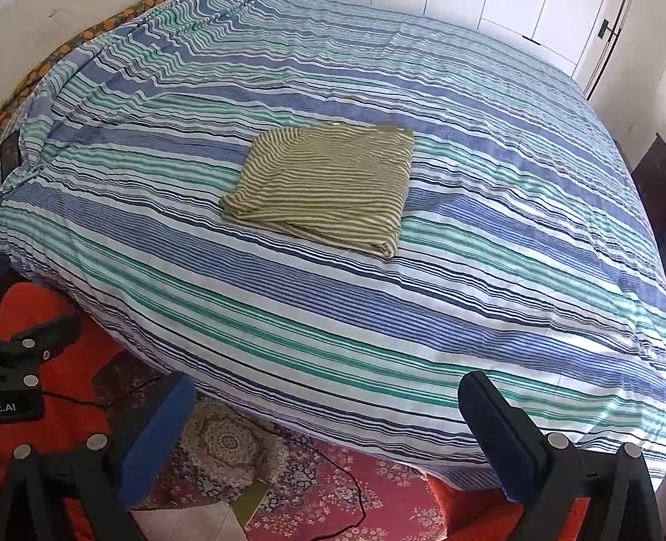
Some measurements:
Q1. What's the depth of the point at column 438, row 25 in this frame? Answer in a sentence.
A1. The distance from the camera to the point at column 438, row 25 comes out to 1050 millimetres.

Q2. How far is the point at column 299, row 467 from where the picture was taken? Answer in a sentence.
A2. From the lens, the point at column 299, row 467 is about 636 millimetres away.

Q3. i need the depth for the point at column 566, row 314
Answer in a sentence.
A3. From the viewpoint of this photo, the point at column 566, row 314 is 349 millimetres away.

